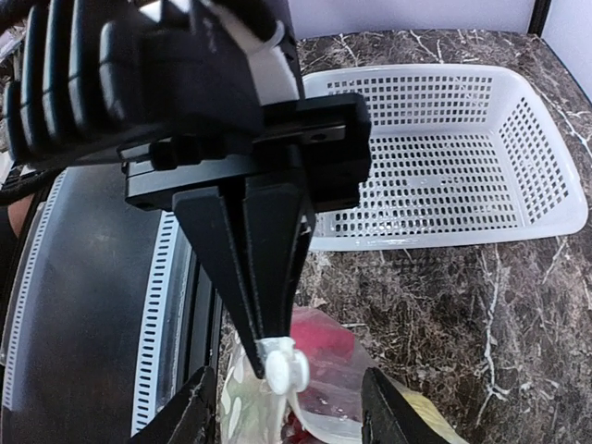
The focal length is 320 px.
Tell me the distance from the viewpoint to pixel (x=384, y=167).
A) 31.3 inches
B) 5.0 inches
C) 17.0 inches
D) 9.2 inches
C)
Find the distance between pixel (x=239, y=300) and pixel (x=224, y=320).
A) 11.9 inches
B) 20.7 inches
A)
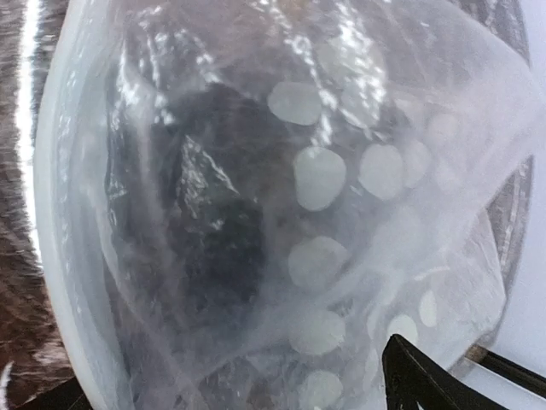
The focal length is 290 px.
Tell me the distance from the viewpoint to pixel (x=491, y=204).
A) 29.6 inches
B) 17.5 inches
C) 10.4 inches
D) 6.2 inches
C)
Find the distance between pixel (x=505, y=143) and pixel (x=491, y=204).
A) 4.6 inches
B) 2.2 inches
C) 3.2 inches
C)
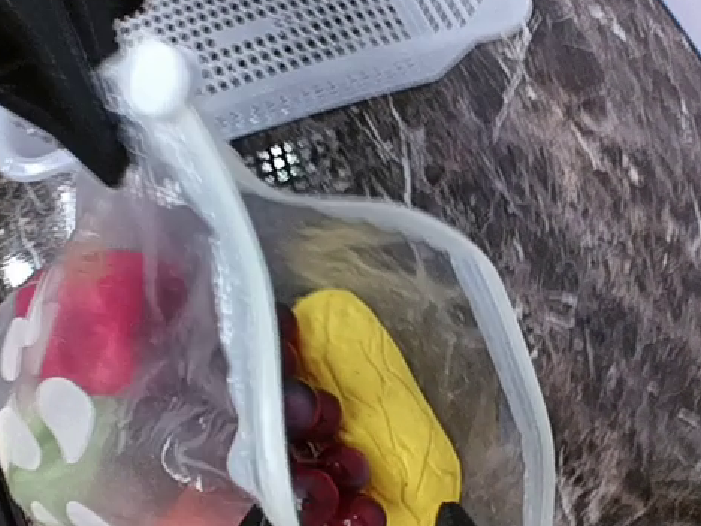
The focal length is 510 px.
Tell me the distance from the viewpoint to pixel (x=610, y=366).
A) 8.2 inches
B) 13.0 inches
B)
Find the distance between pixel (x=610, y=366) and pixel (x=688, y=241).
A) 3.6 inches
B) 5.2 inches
B)
